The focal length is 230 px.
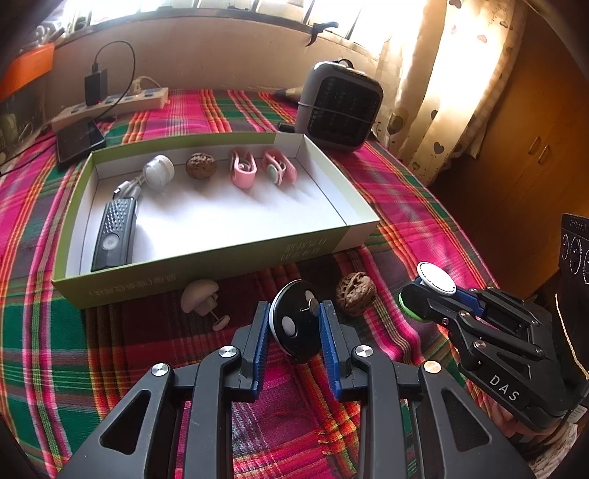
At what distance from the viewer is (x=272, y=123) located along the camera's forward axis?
0.341m

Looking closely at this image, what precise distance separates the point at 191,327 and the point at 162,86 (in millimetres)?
554

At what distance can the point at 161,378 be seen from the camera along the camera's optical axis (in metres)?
0.060

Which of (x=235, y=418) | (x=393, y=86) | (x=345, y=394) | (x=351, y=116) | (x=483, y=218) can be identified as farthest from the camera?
(x=483, y=218)

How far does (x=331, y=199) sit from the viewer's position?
0.231 metres

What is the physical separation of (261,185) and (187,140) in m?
0.091

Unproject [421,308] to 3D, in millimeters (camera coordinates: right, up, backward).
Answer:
(84, -38, -130)

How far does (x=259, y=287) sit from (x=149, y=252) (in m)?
0.084

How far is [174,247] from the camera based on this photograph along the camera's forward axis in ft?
0.489

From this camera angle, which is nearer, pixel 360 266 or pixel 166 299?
pixel 166 299

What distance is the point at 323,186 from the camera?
0.238 meters

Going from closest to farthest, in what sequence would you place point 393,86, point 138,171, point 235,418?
point 235,418
point 138,171
point 393,86

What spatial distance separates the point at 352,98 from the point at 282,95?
254mm

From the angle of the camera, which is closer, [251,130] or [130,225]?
[130,225]

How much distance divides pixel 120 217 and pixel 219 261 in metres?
0.082

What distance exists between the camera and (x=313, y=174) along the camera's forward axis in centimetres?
24.8

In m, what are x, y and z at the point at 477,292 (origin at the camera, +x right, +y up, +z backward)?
(0.141, -0.032, -0.131)

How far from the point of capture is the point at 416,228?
0.866 feet

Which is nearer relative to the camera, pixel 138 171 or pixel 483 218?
pixel 138 171

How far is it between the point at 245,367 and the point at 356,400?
0.042 m

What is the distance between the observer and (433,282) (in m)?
0.127

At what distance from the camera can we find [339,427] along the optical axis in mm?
106

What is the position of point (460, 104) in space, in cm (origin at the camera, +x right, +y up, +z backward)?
(61.4, 54.1, -53.9)
